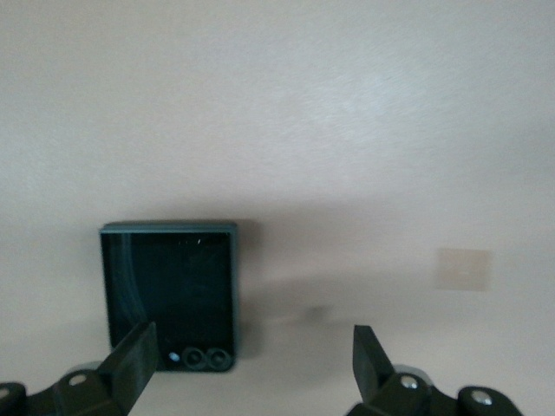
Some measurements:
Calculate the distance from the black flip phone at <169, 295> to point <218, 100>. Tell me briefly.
Straight line: 4.3 inches.

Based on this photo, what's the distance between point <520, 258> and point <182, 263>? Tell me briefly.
Approximately 7.4 inches.

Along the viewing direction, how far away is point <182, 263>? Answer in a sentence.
Its depth is about 6.8 inches.

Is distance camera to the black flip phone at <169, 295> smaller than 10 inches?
yes

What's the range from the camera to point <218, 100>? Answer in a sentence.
Point <218, 100> sits about 7.2 inches away.

